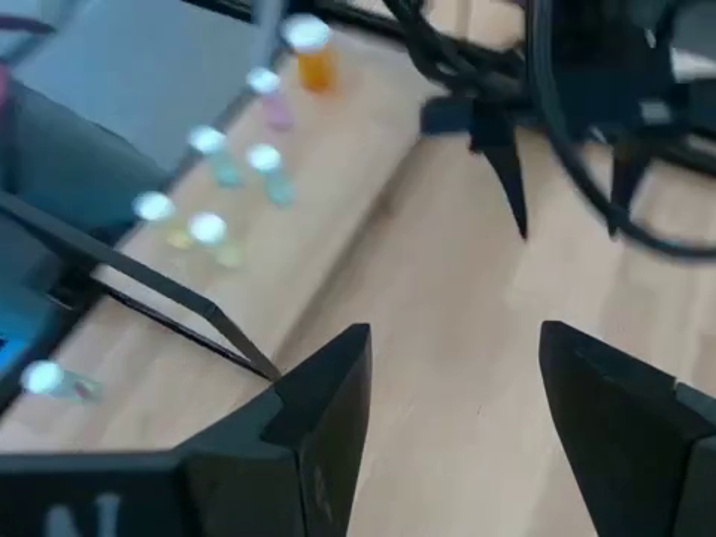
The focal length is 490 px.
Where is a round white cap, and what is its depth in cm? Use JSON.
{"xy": [154, 208], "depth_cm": 42.1}
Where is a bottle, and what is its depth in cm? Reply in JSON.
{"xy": [263, 154], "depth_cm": 44.8}
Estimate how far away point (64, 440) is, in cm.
43.9
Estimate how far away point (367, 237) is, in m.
0.530
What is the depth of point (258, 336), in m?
0.433
